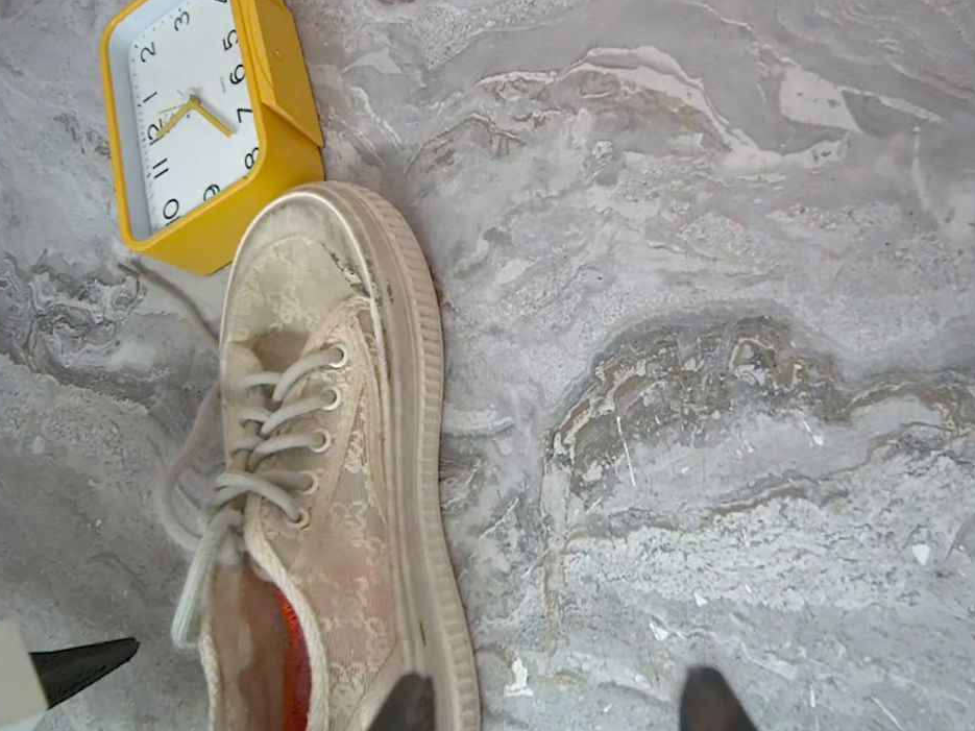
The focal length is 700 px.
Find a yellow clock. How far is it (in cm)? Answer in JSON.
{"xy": [218, 138], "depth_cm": 36.1}
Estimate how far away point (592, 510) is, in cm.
28.3
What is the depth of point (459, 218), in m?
0.334
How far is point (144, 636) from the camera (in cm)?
35.1
